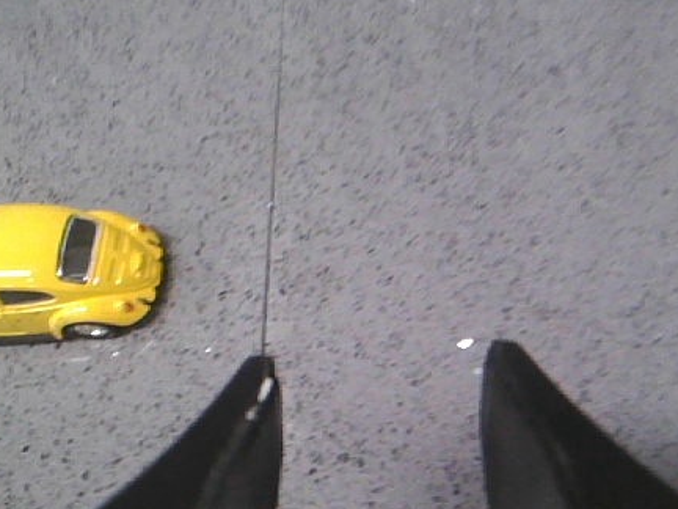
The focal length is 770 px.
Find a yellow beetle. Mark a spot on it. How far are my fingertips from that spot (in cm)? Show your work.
Where the fingertips would meet: at (396, 407), depth ≈ 11.7 cm
Yellow beetle: at (13, 269), depth ≈ 26.7 cm
Ahead = object depth - fingertip depth = 26.7 - 11.7 = 15.0 cm
Right of the fingertips ≈ -12.8 cm
Down from the fingertips ≈ -0.7 cm
Distance = sqrt(ahead^2 + right^2 + down^2) = sqrt(15.0^2 + (-12.8)^2 + (-0.7)^2) = 19.7 cm
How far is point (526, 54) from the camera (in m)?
0.344
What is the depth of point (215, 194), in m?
0.320
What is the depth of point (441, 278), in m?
0.287
